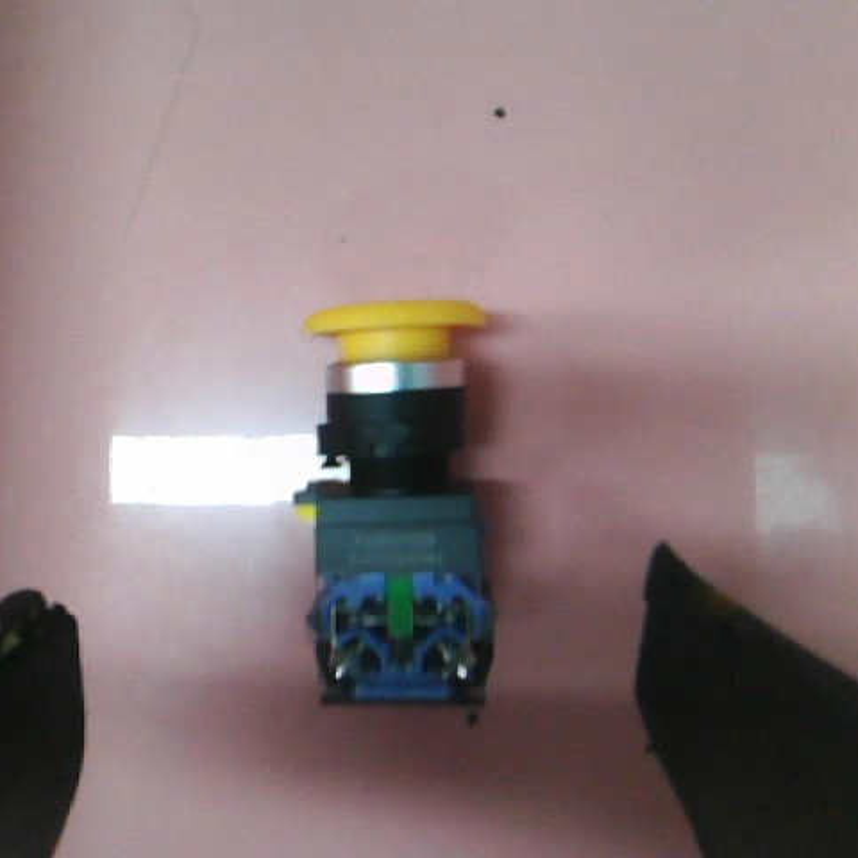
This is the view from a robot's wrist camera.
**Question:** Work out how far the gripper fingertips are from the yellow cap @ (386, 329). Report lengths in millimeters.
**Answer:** 72 mm.

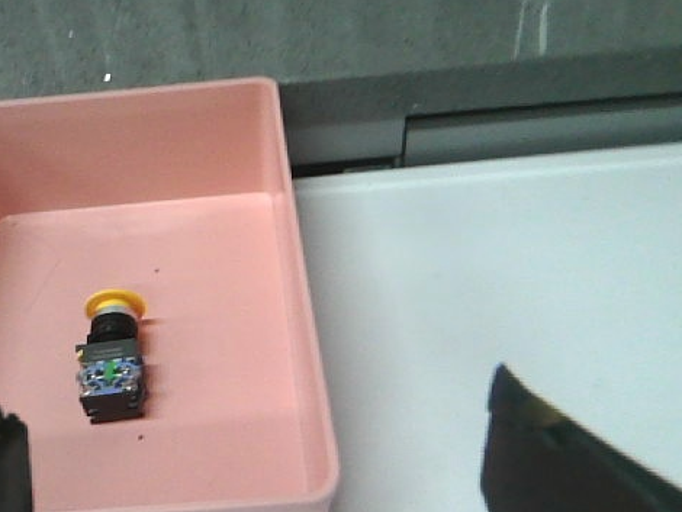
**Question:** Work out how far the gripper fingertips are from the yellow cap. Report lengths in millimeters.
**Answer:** 349 mm.

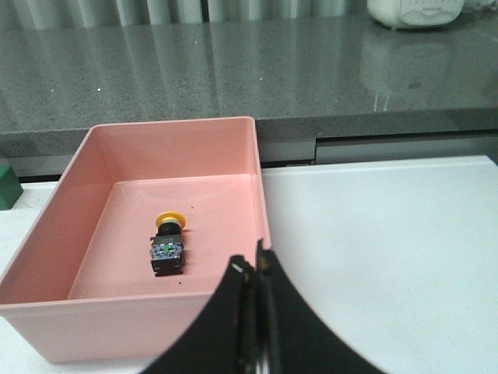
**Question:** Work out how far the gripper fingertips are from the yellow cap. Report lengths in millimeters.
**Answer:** 393 mm.

